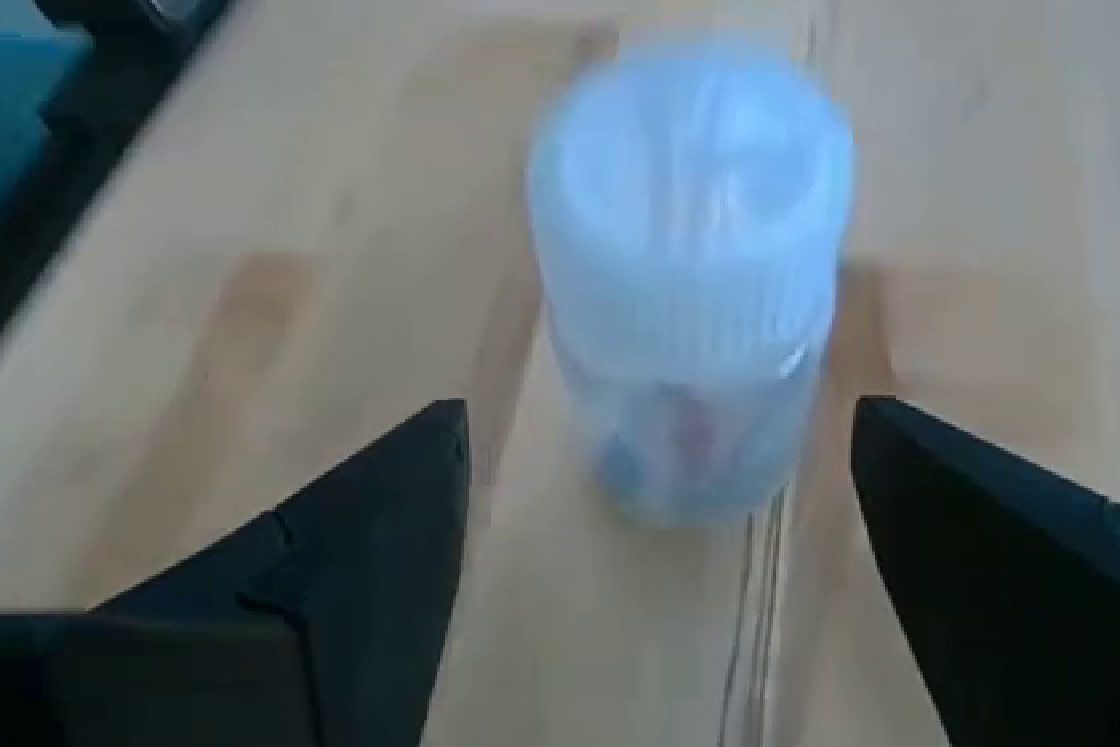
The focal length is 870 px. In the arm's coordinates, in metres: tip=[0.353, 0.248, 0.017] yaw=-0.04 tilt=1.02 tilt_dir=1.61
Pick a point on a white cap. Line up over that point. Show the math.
White cap: at (692, 164)
Where the gripper would land: (678, 431)
Offset right in the picture: about 0.004 m
Offset up in the picture: about 0.007 m
Picture right, in the arm's axes = (cos(yaw), sin(yaw)) = (cos(-0.04), sin(-0.04)) = (0.999, -0.040)
Picture up, in the arm's axes = (-sin(yaw), cos(yaw)) = (0.040, 0.999)
Move = offset right * picture right + offset up * picture up = 0.004 * (0.999, -0.040) + 0.007 * (0.040, 0.999) = (0.004, 0.007) m
Goal = tip + move = (0.353, 0.248) + (0.004, 0.007) = (0.357, 0.255) m
Length of the move = sqrt(0.004^2 + 0.007^2) = 0.008 m
Lined up before the move (within 0.02 m)? 0.008 < 0.02, so yes
